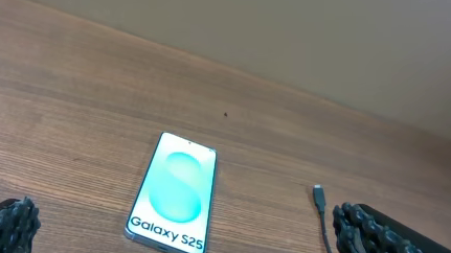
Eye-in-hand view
Not the length, the width: how wide is the phone seen at (x=167, y=219)?
[A] 17.7 cm [B] 11.1 cm [C] 6.9 cm [D] 4.3 cm
Answer: [C]
Say the depth of the phone seen at (x=167, y=219).
[A] 13.7 cm [B] 29.2 cm [C] 133.2 cm [D] 62.4 cm
Answer: [B]
